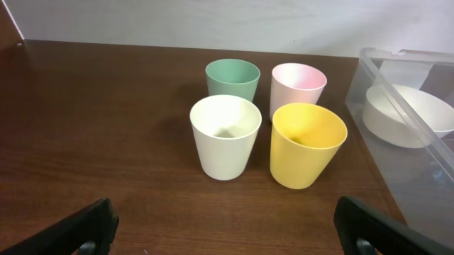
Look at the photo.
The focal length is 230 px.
Q: Starting at the yellow plastic cup at 309,129 in the picture, which horizontal direction leads away from the green cup at 232,74, left or right?
A: right
Q: Suppose the picture is reflected across a vertical line. Would the yellow plastic cup at 309,129 then sit to the right or left of the green cup at 232,74?
A: left
Q: If the picture were mirrored top-to-bottom, would the yellow plastic cup at 309,129 then sit nearer the bottom edge than the green cup at 232,74?
A: no
